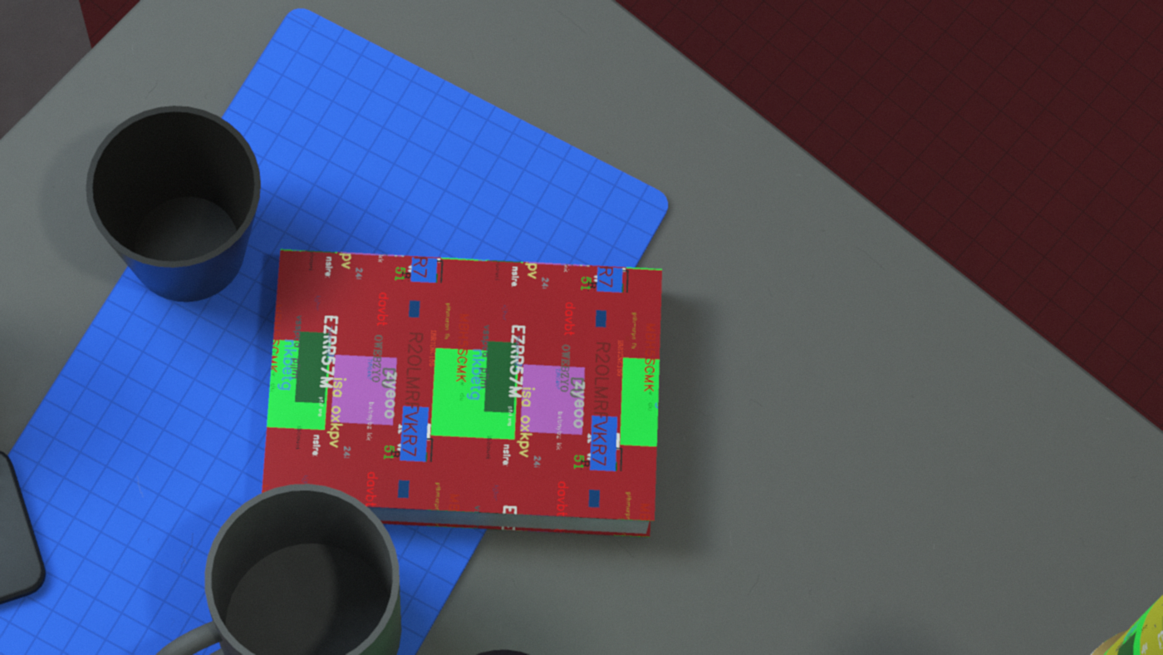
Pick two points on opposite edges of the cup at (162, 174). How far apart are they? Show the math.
Physical size: about 8.9 cm
Endpoints: (120, 124), (240, 266)
Size in the image = sqrt((240 - 120)^2 + (266 - 124)^2) = 186 px
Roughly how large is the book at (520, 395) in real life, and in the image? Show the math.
Physical size: about 18.5 cm
Endpoints: (270, 383), (657, 403)
Size in the image = sqrt((657 - 270)^2 + (403 - 383)^2) = 388 px
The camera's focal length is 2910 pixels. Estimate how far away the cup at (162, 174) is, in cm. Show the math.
Distance from the camera = focal length * physical size / size in the image = 2910 * 8.9 / 186 = 139.2 cm
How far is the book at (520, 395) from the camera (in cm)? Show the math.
Distance from the camera = focal length * physical size / size in the image = 2910 * 18.5 / 388 = 138.8 cm
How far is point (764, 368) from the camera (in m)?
1.434
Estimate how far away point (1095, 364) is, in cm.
242.8
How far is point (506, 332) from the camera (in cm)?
139.9
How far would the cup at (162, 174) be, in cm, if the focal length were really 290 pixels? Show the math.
Distance from the camera = focal length * physical size / size in the image = 290 * 8.9 / 186 = 13.9 cm
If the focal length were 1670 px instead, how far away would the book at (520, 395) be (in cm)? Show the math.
Distance from the camera = focal length * physical size / size in the image = 1670 * 18.5 / 388 = 79.6 cm
